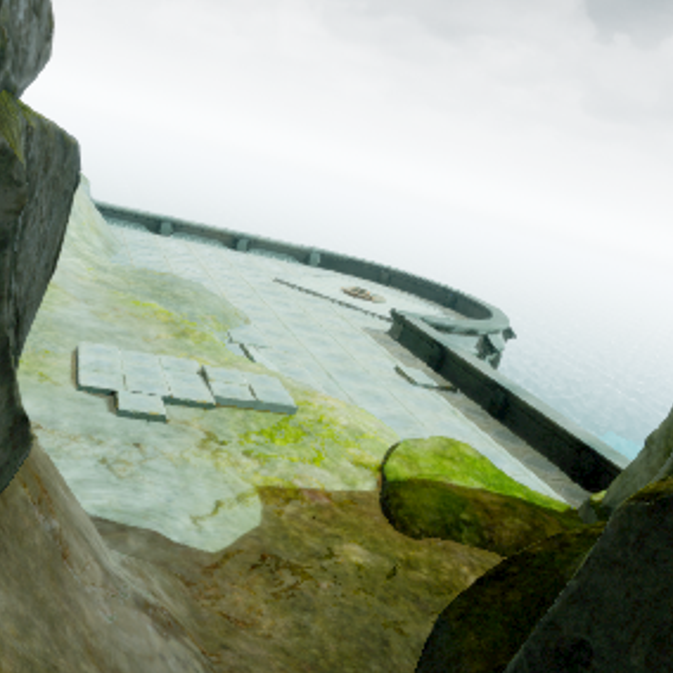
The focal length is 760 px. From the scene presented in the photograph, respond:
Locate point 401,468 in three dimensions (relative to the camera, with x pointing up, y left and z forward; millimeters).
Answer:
(-2183, -1028, 12676)

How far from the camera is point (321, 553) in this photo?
958 centimetres

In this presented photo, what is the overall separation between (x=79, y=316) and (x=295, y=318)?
31.3 feet

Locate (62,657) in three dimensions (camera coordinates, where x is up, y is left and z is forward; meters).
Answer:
(-1.98, 1.70, 4.55)

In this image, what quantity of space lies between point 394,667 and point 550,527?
189 inches

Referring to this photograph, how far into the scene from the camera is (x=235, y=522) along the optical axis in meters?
9.72

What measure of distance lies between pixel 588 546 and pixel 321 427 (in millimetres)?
7083

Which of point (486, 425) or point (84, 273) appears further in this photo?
point (84, 273)

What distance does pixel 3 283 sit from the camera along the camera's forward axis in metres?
2.99

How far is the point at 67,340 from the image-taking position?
1480 centimetres

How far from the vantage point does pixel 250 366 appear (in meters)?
16.5

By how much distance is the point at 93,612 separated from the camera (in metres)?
5.28

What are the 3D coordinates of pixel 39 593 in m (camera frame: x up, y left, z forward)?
(-1.65, 1.93, 4.75)

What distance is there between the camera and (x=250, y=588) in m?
8.33

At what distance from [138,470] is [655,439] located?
7856mm

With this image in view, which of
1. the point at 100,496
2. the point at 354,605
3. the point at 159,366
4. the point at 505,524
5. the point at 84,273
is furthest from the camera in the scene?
the point at 84,273

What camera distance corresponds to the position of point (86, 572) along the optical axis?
216 inches

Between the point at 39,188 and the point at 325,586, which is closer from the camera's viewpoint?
the point at 39,188

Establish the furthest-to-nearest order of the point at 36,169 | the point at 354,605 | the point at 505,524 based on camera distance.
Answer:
the point at 505,524 > the point at 354,605 > the point at 36,169

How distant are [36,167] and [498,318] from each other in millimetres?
28089

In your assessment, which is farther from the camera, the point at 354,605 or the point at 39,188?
the point at 354,605

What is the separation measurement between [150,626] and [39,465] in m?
1.56

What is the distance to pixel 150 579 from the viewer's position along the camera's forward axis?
714 centimetres
